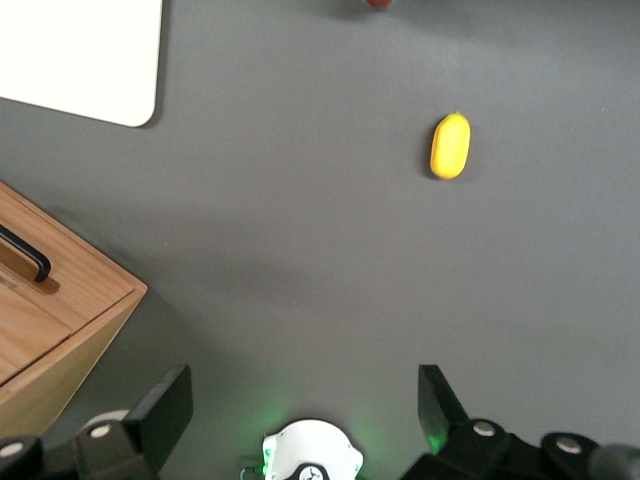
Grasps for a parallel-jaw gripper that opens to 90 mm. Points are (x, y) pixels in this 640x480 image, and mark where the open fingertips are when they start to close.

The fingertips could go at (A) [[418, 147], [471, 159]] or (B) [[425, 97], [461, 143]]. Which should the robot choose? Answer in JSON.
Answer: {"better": "A", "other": "finger_hits_object"}

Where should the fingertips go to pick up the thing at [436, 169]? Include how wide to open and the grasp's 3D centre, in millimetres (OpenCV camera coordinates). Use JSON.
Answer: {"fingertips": [[423, 144], [470, 147]], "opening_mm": 64, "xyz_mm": [167, -129, 524]}

